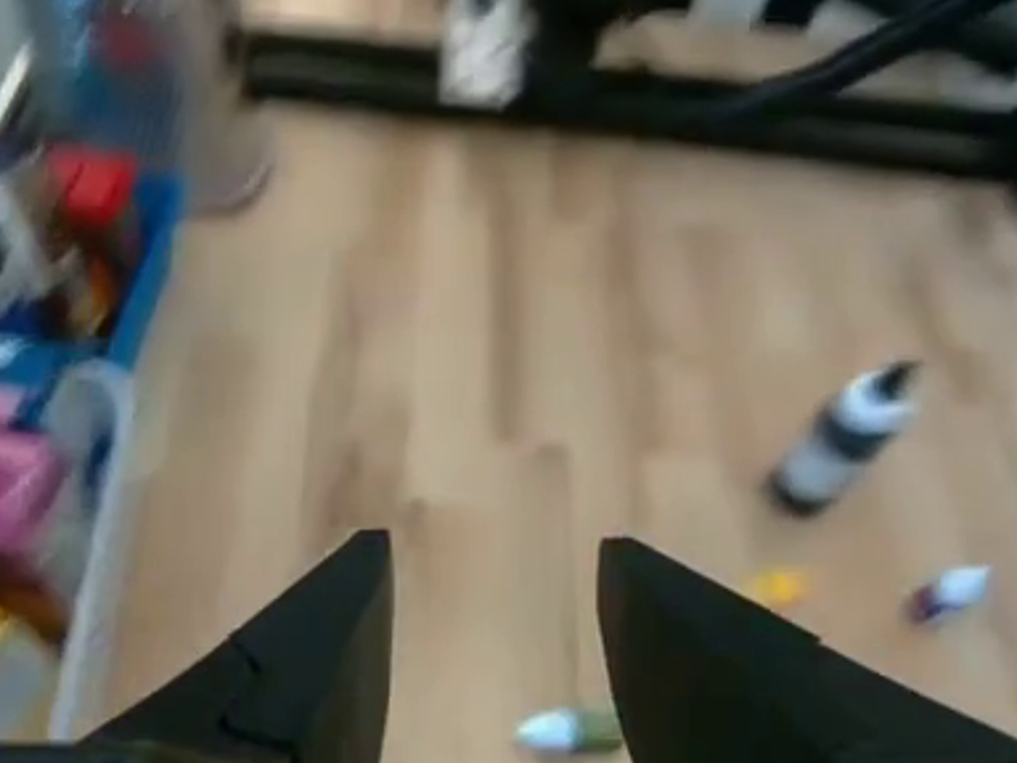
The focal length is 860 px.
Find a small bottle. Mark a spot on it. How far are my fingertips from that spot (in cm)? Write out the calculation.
Where the fingertips would meet: pixel (497, 568), depth ≈ 11.0 cm
Small bottle: pixel (867, 414), depth ≈ 40.3 cm
Forward = object depth - fingertip depth = 40.3 - 11.0 = 29.3 cm
Right of the fingertips ≈ 20.2 cm
Down from the fingertips ≈ -2.1 cm
Total distance = √(forward² + right² + down²) = √(29.3² + 20.2² + (-2.1)²) = 35.7 cm
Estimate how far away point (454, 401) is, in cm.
49.6
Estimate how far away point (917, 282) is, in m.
0.591
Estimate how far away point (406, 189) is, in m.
0.597
